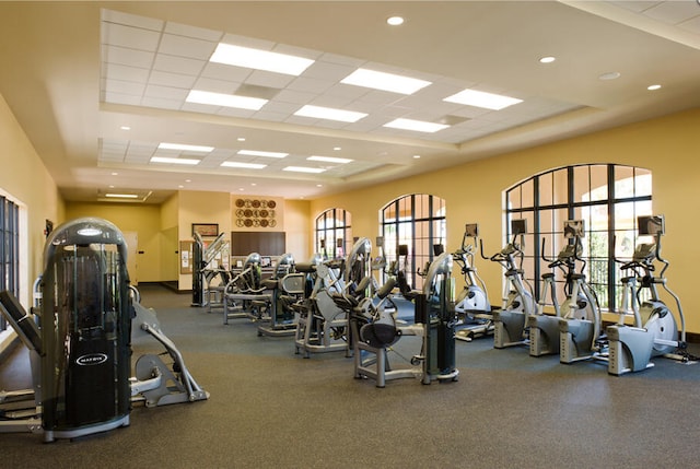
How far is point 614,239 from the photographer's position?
26.5ft

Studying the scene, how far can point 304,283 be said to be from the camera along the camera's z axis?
24.2ft

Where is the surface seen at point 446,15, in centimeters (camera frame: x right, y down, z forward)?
(80, -180, 405)

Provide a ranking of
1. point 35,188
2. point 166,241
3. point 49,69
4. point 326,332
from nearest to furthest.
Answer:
1. point 49,69
2. point 326,332
3. point 35,188
4. point 166,241

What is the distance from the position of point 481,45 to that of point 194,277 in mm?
9199

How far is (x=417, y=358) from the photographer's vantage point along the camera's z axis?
5066 millimetres

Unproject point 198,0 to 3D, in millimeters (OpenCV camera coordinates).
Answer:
(-1155, -1785, 3746)

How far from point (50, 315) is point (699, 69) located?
21.6 feet

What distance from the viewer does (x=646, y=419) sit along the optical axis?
396 cm

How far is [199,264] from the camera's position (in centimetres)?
1164

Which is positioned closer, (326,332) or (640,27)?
(640,27)

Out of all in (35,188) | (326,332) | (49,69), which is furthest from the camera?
(35,188)

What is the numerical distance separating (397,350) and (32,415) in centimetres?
420

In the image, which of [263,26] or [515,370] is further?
[515,370]

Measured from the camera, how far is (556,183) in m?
9.20

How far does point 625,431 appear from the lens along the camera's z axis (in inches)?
146

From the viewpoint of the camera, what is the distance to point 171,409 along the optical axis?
425cm

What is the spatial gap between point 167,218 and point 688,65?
15.9 m

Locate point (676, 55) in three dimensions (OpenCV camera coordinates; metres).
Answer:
(3.25, -1.78, 4.89)

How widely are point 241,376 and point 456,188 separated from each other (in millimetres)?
7372

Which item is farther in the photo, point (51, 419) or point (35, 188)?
point (35, 188)

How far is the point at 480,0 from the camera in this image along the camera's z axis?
12.5 feet

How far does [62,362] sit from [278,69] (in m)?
3.78
